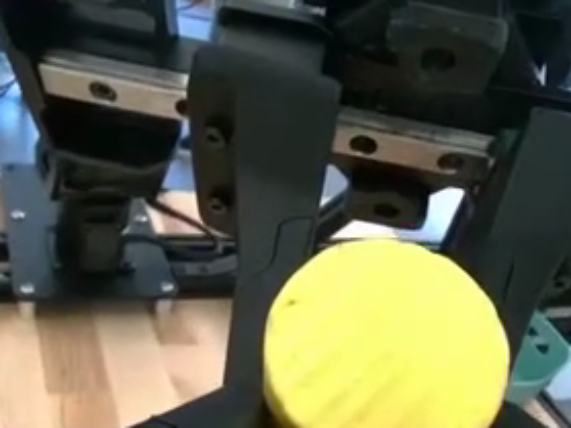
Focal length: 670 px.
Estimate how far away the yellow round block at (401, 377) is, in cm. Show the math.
Real span ~ 2.8 cm
Edges: (267, 390), (508, 368)
Apparent span = sqrt((508 - 267)**2 + (390 - 368)**2) = 242 px
Depth = focal length * real span / apparent span = 670 * 2.8 / 242 = 7.8 cm
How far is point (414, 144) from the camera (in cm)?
14.9
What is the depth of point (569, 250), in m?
0.127
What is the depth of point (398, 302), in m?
0.078
